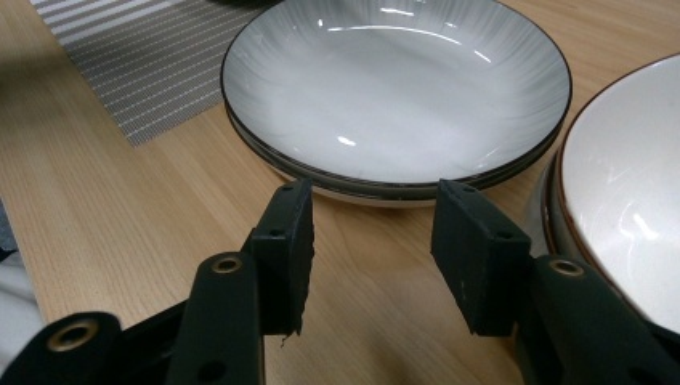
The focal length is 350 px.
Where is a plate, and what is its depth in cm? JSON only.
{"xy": [393, 89], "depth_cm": 21.3}
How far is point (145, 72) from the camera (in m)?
0.249
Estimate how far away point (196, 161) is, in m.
0.197
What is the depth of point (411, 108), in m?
0.202
